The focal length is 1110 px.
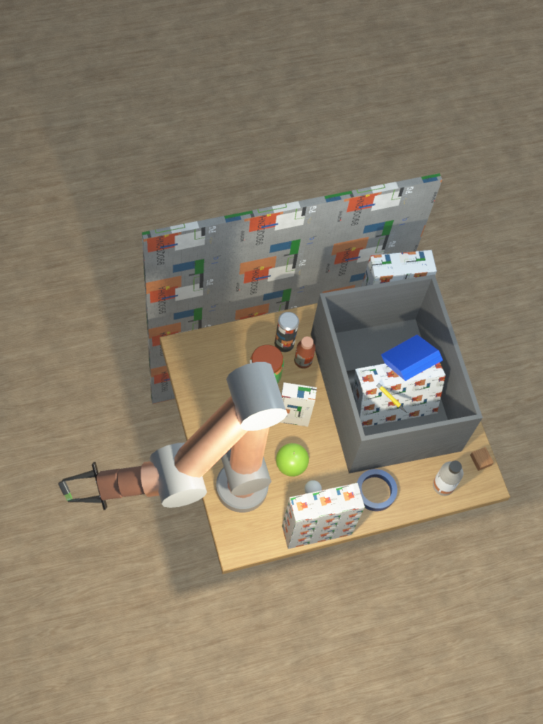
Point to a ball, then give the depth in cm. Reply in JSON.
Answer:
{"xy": [312, 486], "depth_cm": 271.6}

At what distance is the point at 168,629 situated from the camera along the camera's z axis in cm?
323.1

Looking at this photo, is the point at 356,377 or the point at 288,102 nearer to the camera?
the point at 356,377

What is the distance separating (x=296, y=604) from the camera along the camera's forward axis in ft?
10.798

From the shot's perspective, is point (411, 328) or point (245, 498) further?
point (411, 328)

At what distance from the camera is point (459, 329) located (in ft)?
12.269

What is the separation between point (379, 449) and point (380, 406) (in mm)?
141

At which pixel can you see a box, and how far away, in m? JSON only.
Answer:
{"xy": [322, 515], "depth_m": 2.504}

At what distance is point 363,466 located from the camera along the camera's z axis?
2.763 metres

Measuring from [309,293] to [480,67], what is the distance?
1596 mm

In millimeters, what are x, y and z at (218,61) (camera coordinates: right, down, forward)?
(-200, -1126, 4164)

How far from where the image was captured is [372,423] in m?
2.818

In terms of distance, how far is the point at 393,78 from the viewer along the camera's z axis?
4190mm

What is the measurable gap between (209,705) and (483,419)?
1254mm

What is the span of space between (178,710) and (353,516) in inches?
37.74

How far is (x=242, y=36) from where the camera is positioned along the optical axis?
422.6cm

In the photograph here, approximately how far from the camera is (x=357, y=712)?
316.8cm

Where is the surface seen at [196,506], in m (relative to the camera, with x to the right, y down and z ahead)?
(-0.228, 0.443, 3.400)

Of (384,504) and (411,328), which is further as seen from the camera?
(411,328)
